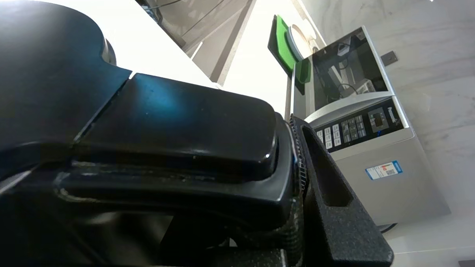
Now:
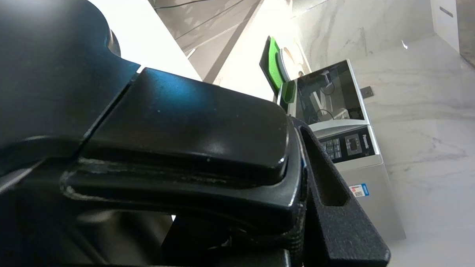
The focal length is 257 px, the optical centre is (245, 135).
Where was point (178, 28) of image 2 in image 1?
[184, 23]
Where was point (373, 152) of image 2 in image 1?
[401, 125]
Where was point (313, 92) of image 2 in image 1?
[331, 67]
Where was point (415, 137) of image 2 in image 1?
[450, 100]
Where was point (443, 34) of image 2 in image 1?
out of view
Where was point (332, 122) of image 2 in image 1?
[352, 98]
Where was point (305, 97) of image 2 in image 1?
[324, 73]
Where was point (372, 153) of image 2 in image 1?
[400, 127]
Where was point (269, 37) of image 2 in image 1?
[275, 16]
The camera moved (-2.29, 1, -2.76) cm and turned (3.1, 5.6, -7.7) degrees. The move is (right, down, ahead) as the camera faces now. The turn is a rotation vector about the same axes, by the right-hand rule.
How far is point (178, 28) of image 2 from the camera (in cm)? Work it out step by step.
Match in image 1: (184, 23)
Lens distortion: small
With the camera's turn undone = (184, 23) rotated by (-3.1, -5.6, 7.7) degrees = (173, 28)
Disparity in x = 173 − 178 = -5 px, too small to triangulate
Depth by eye ≈ 154.7 cm
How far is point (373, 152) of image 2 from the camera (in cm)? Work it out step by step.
Match in image 1: (401, 125)
Lens distortion: small
With the camera's turn undone = (401, 125) rotated by (-3.1, -5.6, 7.7) degrees = (368, 157)
Disparity in x = 368 − 373 = -5 px, too small to triangulate
Depth by eye ≈ 54.0 cm
